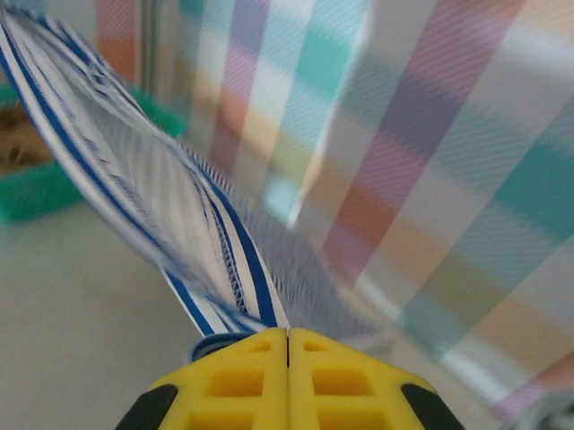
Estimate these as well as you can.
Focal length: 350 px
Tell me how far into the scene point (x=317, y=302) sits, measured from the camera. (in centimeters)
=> The camera is 56.5cm from point (x=317, y=302).
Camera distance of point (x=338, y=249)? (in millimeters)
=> Approximately 625mm.
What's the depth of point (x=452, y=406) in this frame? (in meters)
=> Depth: 0.486m.
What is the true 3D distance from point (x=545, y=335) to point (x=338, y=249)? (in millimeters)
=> Just about 311mm.
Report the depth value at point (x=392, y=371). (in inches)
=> I'd say 2.7in.
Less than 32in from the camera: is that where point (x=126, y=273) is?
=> yes
